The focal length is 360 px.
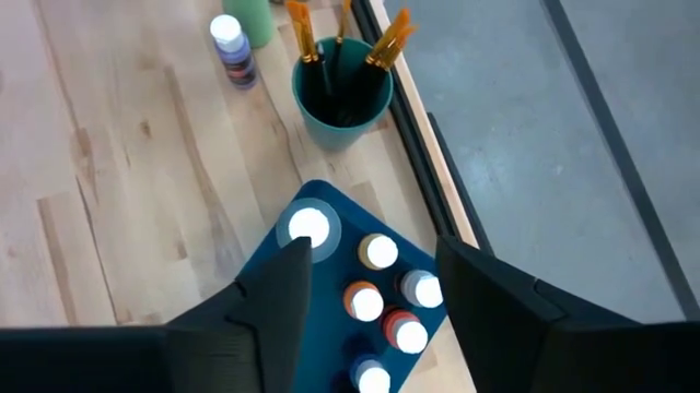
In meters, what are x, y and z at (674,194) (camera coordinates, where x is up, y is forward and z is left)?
(0.003, 1.410, -1.301)

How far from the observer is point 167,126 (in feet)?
1.329

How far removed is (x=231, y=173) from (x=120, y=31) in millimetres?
216

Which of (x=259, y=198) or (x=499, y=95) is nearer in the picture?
(x=259, y=198)

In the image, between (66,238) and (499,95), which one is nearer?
(66,238)

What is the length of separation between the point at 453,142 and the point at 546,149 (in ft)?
1.238

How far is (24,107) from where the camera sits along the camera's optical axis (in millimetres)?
391

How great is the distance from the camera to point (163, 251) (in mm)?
385

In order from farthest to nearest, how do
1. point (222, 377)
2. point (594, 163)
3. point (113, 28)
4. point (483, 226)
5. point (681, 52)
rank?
point (681, 52)
point (594, 163)
point (483, 226)
point (113, 28)
point (222, 377)

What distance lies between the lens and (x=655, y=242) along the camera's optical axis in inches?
54.02

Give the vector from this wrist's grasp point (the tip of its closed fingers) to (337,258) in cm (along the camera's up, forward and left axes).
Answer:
(-5.2, 29.4, 2.3)

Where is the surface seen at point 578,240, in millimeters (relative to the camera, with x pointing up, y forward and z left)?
(-171, 1342, -870)

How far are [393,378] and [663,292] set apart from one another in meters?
1.544

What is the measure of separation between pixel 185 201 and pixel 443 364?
1.117ft

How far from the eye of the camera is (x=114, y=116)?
40.0cm

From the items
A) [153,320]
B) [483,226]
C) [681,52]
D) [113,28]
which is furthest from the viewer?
[681,52]

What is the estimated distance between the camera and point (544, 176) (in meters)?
1.366

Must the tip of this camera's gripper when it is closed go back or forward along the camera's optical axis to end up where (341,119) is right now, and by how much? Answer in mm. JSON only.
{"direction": "forward", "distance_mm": 276}

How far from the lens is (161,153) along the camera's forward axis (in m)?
0.400

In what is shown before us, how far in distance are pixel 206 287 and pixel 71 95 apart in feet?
0.871

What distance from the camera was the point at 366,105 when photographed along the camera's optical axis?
0.353 meters

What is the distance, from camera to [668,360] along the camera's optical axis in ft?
0.132

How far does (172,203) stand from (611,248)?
60.99 inches

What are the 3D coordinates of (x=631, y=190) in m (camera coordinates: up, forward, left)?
(0.020, 1.396, -1.120)

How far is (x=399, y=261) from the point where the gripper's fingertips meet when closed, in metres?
0.265

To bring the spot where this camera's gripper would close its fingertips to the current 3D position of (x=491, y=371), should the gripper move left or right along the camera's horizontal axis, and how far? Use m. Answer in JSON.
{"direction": "right", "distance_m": 0.021}

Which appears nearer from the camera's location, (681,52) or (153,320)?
(153,320)
